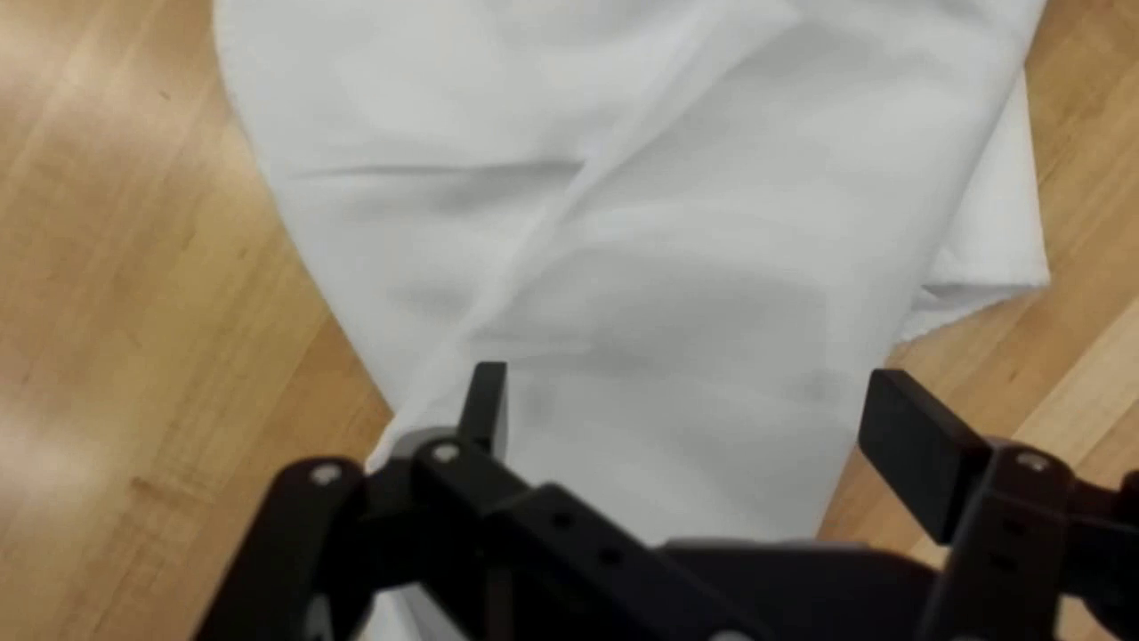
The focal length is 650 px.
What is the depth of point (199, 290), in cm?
20.0
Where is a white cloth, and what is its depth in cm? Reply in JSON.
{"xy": [658, 249], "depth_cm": 16.7}
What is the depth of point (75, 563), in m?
0.221
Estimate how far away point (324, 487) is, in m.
0.101
